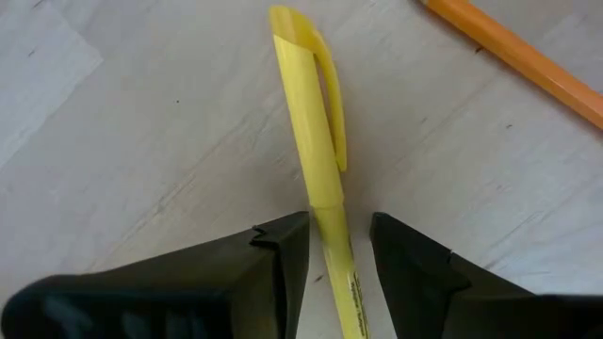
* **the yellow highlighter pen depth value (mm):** 94
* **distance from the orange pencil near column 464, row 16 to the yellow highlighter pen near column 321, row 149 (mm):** 58
